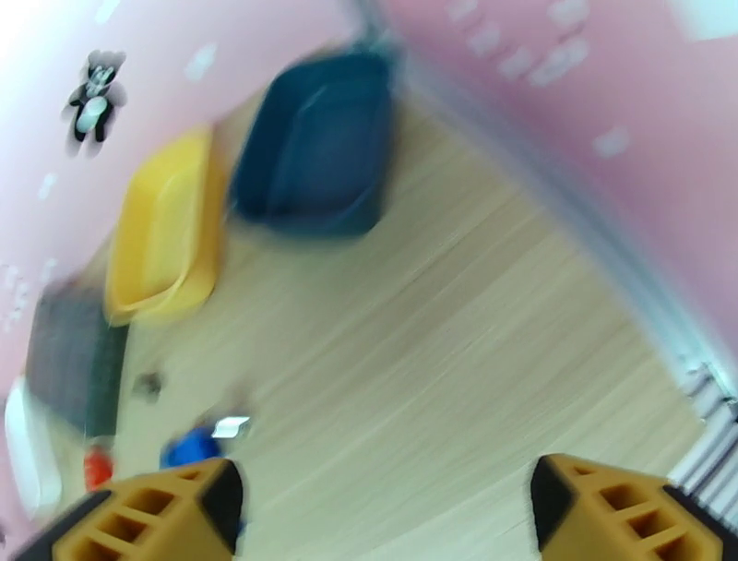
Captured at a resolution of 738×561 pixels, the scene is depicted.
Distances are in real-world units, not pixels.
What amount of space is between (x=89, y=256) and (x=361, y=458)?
0.596m

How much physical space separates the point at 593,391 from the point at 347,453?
215mm

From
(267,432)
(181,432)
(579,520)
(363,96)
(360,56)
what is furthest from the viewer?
(363,96)

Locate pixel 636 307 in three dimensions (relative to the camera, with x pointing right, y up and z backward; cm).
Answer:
(22.0, -1.4, -27.9)

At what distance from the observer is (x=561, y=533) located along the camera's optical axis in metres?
0.068

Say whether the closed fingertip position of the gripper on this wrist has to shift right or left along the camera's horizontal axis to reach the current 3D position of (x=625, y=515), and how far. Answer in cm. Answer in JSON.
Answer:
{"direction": "right", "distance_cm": 4.7}

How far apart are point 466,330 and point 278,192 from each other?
0.261m

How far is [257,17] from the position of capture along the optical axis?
0.422 m

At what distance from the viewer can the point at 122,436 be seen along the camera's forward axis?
0.401 m

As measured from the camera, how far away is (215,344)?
39.3 cm

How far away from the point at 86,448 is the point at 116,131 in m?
0.483

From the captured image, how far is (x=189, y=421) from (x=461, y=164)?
40.0 centimetres

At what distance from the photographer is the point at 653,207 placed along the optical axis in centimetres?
28.7

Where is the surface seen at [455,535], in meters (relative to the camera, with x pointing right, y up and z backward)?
(0.061, -0.201, -0.267)

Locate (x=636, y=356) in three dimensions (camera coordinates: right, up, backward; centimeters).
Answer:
(21.5, -5.5, -26.7)

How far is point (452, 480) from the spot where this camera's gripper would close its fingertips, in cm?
22.8

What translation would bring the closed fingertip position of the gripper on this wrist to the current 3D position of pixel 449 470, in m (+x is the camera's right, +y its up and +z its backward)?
(0.054, -0.096, -0.198)

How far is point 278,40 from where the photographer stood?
1.544ft

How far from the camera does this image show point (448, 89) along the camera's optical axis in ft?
1.358

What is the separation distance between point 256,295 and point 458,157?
0.832 feet

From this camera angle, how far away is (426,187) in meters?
0.374

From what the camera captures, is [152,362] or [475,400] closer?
[475,400]

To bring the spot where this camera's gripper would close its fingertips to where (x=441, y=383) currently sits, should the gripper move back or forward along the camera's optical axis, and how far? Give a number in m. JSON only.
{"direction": "forward", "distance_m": 0.223}

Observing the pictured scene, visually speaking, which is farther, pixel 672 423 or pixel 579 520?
pixel 672 423

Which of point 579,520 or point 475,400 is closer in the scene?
point 579,520

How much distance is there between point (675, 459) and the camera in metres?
0.226

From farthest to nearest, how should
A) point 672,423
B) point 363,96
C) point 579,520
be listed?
point 363,96
point 672,423
point 579,520
